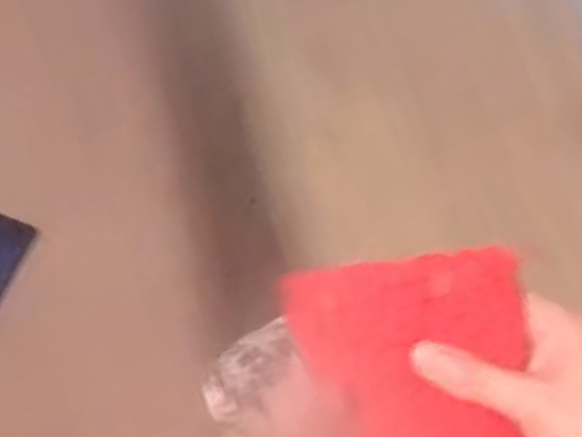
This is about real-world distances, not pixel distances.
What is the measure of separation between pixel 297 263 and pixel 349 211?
0.393 ft

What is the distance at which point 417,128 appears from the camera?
4.943 feet

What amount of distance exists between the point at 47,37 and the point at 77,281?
0.917 ft

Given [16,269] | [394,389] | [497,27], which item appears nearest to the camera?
[394,389]

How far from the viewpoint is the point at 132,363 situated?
95.7 cm

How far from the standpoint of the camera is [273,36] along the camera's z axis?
1.545m

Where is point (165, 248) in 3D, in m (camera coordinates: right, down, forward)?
(-0.128, 0.030, 0.967)

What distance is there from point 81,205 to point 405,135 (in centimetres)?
69.9

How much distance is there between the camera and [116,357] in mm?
954

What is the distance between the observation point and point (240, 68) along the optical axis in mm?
1543

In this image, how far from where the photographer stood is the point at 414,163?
150.7 centimetres

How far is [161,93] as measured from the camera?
3.282ft

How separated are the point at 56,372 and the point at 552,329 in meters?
0.645

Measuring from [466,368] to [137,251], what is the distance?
0.607 m

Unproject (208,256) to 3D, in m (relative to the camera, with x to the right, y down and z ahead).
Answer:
(-0.086, 0.039, 0.984)

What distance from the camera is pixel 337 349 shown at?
394 mm

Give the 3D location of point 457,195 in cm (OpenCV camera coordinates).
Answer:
(26.5, -3.7, 148.1)

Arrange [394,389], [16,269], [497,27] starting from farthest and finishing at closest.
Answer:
[497,27] → [16,269] → [394,389]

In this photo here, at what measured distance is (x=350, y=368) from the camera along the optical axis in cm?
39.4

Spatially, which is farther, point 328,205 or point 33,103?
point 328,205

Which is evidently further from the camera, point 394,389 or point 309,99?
point 309,99

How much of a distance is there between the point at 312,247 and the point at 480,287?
3.676 ft
